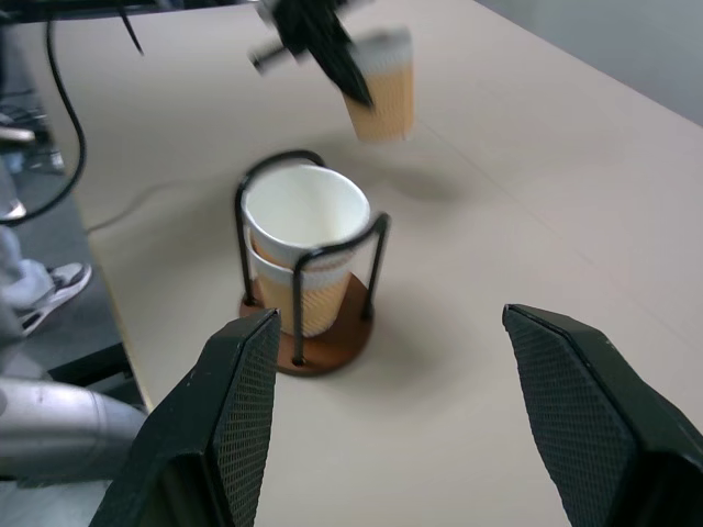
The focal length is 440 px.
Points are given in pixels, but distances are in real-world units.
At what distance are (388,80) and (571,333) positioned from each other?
1.031 ft

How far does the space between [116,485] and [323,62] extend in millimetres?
331

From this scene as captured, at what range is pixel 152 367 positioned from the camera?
0.963 feet

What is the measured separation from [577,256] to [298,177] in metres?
0.288

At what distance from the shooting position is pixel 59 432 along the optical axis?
1.322 ft

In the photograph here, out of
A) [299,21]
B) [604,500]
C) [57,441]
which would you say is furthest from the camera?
[57,441]

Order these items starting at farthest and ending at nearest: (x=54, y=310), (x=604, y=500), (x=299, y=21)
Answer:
(x=54, y=310) > (x=299, y=21) > (x=604, y=500)

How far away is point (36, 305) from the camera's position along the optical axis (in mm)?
1084

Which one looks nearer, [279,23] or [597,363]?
[597,363]

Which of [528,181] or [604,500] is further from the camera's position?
[528,181]

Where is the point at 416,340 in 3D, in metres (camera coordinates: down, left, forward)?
(0.057, -0.053, 0.326)

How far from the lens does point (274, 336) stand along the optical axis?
9.7 centimetres

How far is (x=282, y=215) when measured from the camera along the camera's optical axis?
271 millimetres

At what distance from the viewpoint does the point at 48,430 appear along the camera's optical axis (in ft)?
1.296

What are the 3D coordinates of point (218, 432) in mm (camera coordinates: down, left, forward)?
(24, 18, 62)

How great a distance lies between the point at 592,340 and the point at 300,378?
0.243 m

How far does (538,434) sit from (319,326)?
224mm

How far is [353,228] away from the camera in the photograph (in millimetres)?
262

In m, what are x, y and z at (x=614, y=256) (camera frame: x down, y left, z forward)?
(-0.009, -0.259, 0.416)

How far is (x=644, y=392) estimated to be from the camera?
6.6cm

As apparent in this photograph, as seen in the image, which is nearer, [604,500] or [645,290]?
[604,500]

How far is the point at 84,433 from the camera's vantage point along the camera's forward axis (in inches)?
16.62

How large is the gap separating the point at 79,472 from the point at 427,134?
0.521m
